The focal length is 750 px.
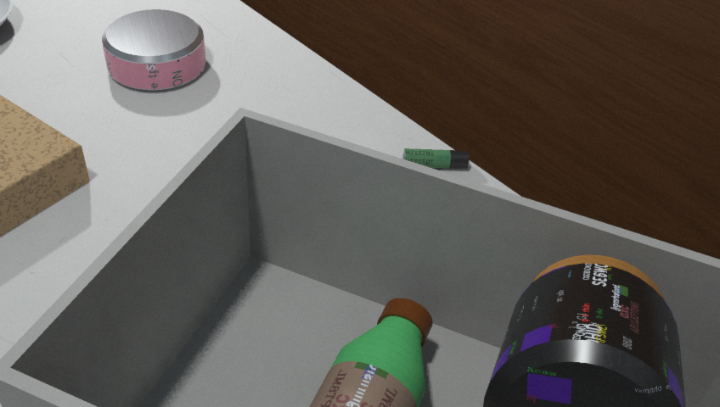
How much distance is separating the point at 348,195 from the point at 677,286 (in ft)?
0.60

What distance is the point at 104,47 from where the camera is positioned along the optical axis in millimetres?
632

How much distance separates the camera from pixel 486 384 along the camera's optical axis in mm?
445

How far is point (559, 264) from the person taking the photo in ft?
1.21

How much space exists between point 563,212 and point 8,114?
1.321ft

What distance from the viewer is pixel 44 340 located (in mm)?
314

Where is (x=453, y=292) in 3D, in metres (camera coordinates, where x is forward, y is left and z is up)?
(0.451, -0.056, -0.054)

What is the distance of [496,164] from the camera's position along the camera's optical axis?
1.03 m

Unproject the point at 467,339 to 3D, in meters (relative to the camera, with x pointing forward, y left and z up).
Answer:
(0.469, -0.067, -0.085)

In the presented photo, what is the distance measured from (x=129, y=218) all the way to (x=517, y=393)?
33.2 centimetres

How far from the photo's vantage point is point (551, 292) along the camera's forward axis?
1.085ft

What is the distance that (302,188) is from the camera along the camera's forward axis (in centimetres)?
44.6

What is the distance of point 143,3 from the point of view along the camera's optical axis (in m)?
0.75

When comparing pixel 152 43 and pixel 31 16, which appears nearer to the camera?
pixel 152 43

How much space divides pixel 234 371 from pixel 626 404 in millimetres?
237

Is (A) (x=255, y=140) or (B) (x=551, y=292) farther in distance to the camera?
(A) (x=255, y=140)
